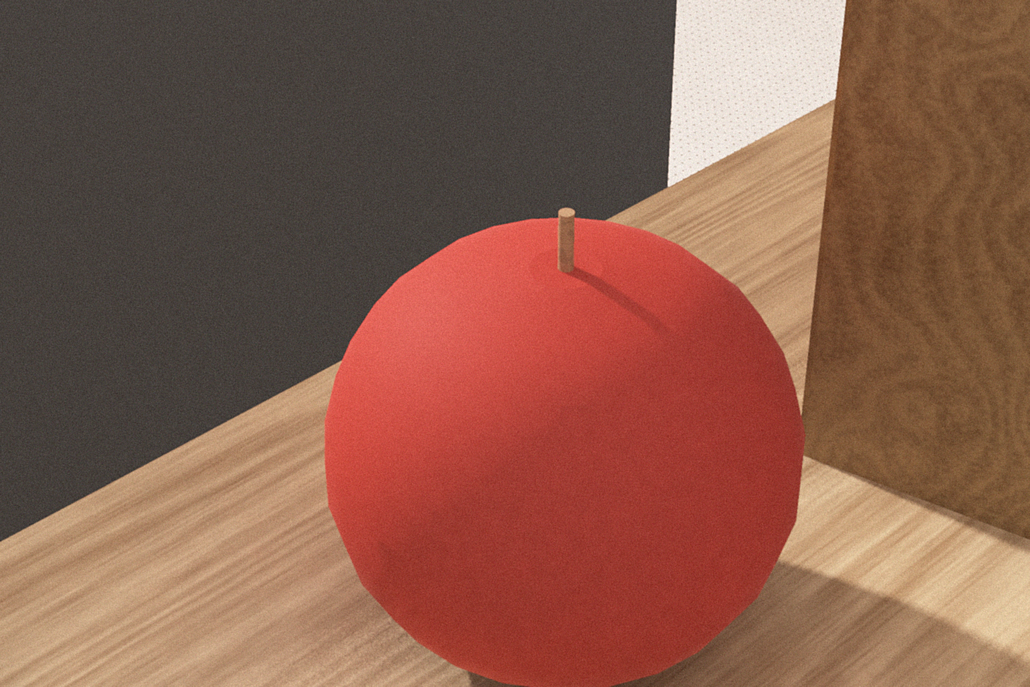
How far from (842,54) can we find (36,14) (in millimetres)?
361

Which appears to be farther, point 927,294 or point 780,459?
point 927,294

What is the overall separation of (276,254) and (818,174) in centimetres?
32.7

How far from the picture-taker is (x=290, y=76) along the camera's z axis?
706 millimetres

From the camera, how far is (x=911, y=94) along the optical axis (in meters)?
0.319

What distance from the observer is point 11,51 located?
61.6cm

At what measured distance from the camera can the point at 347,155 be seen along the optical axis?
745mm

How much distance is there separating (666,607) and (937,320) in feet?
0.280

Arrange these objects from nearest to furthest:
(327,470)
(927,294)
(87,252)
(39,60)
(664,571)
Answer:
(664,571)
(327,470)
(927,294)
(39,60)
(87,252)

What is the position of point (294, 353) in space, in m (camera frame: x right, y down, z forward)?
(-0.090, 0.004, 0.773)

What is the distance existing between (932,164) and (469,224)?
50.0 cm

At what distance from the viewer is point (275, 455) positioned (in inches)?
14.73

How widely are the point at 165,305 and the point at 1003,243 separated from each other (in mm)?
443

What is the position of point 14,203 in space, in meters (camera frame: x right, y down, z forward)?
(-0.169, -0.047, 0.643)

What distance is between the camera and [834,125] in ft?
1.108

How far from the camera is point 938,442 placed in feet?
1.160

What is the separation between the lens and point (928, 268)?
335 millimetres

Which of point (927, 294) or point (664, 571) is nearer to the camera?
point (664, 571)

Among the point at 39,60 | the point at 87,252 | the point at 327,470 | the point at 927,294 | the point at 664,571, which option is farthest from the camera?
the point at 87,252

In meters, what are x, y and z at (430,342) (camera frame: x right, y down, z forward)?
(-0.013, 0.000, 0.290)

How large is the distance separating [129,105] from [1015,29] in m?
0.417

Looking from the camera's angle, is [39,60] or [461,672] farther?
[39,60]

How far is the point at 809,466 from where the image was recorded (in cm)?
37.1
